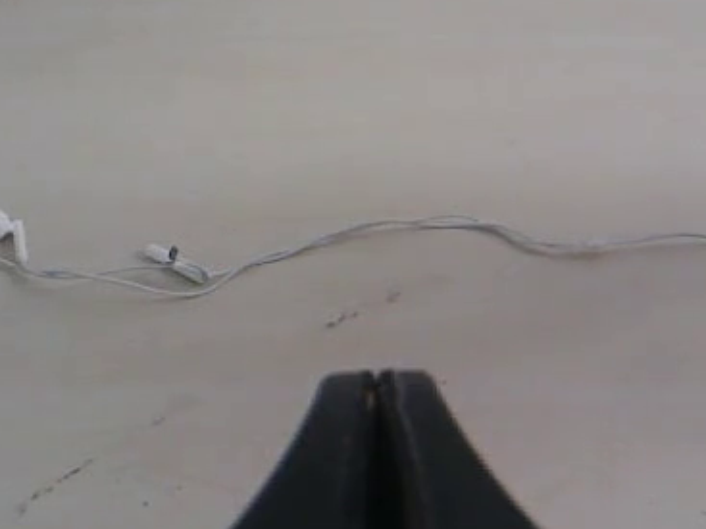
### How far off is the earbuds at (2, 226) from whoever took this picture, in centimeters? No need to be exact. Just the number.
46

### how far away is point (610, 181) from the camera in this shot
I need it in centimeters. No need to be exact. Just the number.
46

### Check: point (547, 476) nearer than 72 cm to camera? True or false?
true

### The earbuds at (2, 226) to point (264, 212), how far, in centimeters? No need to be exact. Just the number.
12

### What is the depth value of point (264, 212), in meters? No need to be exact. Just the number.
0.46

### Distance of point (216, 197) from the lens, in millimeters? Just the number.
468

